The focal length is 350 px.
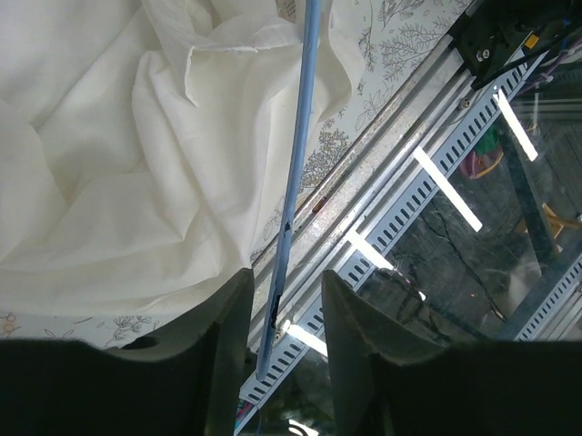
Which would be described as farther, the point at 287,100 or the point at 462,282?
the point at 462,282

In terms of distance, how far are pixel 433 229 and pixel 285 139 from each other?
27.0 cm

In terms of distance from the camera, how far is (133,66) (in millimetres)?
278

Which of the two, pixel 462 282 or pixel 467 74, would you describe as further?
pixel 462 282

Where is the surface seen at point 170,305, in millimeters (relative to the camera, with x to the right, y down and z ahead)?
(-103, 70, 296)

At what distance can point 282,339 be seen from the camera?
1.354ft

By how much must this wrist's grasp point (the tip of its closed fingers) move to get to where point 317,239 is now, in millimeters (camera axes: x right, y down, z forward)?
(31, 0, 245)

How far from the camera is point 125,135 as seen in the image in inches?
10.59

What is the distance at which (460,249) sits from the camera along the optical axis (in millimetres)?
483

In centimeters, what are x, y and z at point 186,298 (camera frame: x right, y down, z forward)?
(-9.0, 6.3, 29.7)

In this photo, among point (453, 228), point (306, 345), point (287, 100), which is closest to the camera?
point (287, 100)

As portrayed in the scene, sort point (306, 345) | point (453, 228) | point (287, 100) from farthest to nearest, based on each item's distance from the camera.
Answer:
point (453, 228), point (306, 345), point (287, 100)

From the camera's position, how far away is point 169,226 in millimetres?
249

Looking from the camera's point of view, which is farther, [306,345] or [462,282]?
[462,282]

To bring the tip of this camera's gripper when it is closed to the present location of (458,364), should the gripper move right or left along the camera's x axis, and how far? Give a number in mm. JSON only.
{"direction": "right", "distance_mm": 19}

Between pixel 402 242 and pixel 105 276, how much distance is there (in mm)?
332

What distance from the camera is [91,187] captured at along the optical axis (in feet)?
0.854

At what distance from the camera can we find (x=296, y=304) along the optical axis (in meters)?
0.406

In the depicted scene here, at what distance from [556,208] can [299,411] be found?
48.6 cm

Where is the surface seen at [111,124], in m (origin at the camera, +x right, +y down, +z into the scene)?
(-0.137, -0.074, 0.265)

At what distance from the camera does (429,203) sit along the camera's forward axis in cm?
44.1

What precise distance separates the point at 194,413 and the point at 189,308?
0.831ft

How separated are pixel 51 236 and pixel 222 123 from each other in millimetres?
139

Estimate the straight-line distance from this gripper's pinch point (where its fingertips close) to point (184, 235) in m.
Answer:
0.127

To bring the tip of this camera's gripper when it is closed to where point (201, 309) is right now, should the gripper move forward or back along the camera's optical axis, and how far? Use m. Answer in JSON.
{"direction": "back", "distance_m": 0.056}

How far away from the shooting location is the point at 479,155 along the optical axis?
0.451 meters

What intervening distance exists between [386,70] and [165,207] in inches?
10.64
